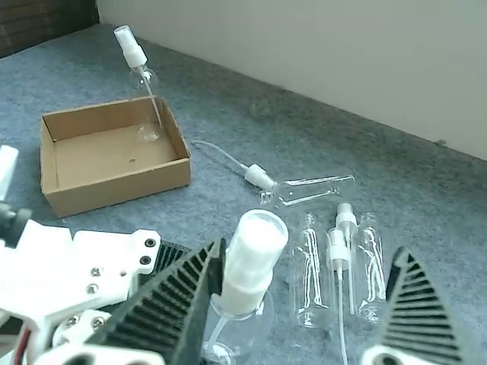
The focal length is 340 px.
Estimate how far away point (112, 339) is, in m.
0.079
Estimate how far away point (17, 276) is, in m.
0.133
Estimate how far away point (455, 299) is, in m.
0.334
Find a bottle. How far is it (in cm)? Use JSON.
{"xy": [367, 260], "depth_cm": 35.8}
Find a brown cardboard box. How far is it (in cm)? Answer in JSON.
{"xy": [97, 165], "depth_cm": 43.4}
